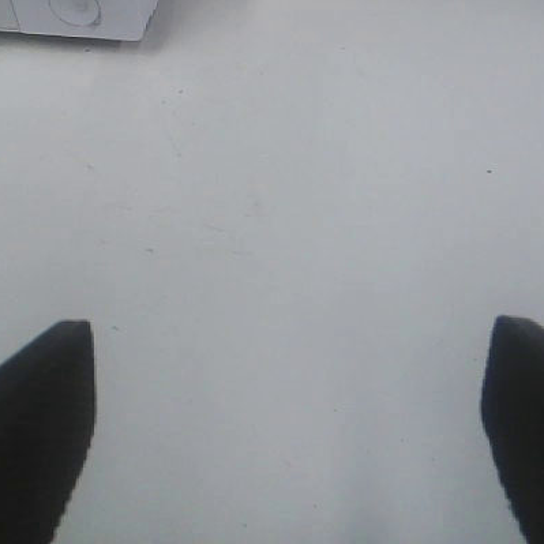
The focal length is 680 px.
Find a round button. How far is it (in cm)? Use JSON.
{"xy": [74, 4], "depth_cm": 49.6}
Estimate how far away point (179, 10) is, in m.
0.580
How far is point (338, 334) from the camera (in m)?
0.391
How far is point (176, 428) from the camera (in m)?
0.352
